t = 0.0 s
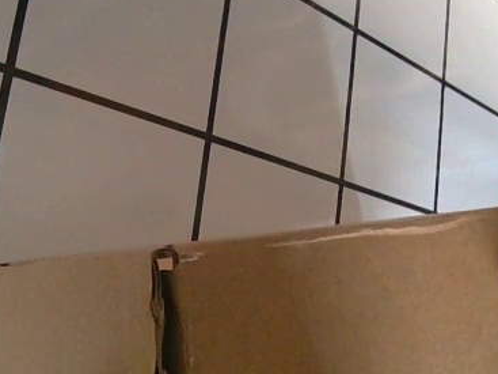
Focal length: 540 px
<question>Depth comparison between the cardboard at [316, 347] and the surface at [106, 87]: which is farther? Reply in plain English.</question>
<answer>Probably the surface at [106, 87].</answer>
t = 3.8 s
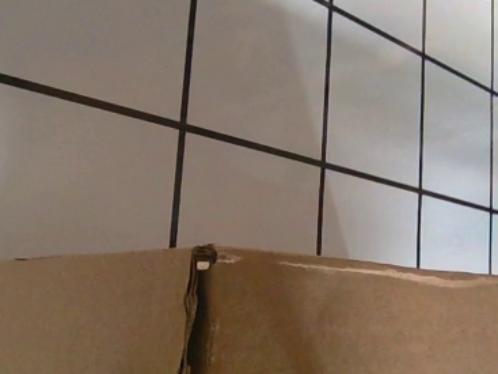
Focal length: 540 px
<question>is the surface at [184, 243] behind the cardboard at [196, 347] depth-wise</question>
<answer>yes</answer>
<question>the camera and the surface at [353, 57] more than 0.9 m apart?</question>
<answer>no</answer>
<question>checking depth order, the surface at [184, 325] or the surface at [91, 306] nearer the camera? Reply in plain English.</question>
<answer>The surface at [184, 325] is closer.</answer>
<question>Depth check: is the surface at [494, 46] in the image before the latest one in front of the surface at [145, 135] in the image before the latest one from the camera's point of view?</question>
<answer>no</answer>
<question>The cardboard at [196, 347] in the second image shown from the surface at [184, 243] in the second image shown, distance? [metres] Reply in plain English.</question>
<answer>~0.18 m</answer>
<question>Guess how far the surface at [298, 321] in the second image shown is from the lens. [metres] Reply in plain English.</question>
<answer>0.09 m, roughly.</answer>
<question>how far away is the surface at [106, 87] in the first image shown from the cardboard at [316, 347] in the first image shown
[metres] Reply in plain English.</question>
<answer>It's about 0.18 m.</answer>
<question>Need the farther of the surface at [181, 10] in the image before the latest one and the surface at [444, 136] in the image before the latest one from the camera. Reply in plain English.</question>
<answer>The surface at [444, 136] in the image before the latest one lies farther out.</answer>
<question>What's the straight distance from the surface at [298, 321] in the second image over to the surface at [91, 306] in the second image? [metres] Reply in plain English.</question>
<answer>Estimated: 0.04 m.</answer>
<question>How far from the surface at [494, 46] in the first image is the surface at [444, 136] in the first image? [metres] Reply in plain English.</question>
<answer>0.12 m</answer>
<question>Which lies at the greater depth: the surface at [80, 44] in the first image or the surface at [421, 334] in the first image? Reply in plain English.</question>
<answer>My answer is the surface at [80, 44] in the first image.</answer>
